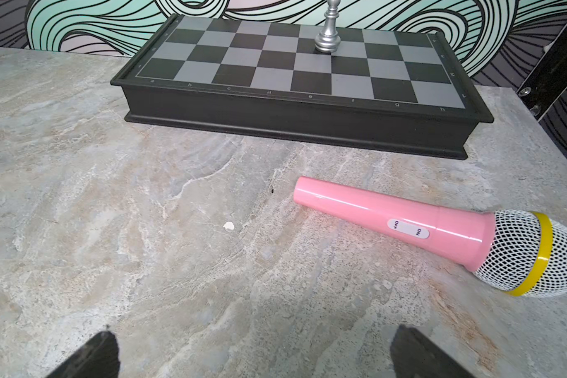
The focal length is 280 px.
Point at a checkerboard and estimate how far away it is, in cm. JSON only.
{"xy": [208, 53], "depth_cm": 32.6}
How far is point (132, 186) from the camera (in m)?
0.259
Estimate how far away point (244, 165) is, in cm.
27.7
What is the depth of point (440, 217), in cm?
19.1
